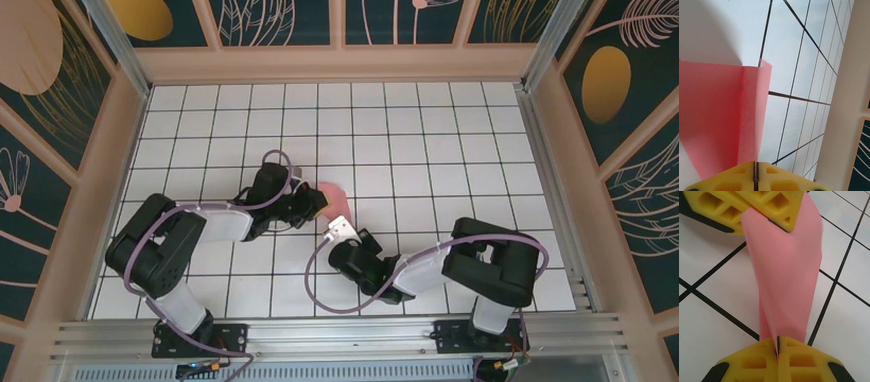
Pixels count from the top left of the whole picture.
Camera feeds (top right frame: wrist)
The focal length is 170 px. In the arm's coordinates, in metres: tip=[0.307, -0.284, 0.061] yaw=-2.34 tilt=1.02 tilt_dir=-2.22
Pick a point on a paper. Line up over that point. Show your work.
Paper: pixel (710, 115)
Spot straight below the gripper: (695, 143)
Offset right in the picture ~ 0.015 m
Offset up in the picture ~ 0.016 m
Picture right, in the arm's axes = (cos(yaw), sin(yaw)) = (cos(-2.34), sin(-2.34)) = (-0.696, -0.718)
Picture up, in the arm's axes = (-sin(yaw), cos(yaw)) = (0.718, -0.696)
Move = offset right * picture right + offset up * picture up = 0.015 * (-0.696, -0.718) + 0.016 * (0.718, -0.696) = (0.001, -0.022) m
New position = tip + move = (0.307, -0.284) + (0.001, -0.022) = (0.308, -0.306) m
Length of the move = sqrt(0.001**2 + (-0.022)**2) = 0.022 m
Lined up already (within 0.02 m)? 0.022 >= 0.02, so no
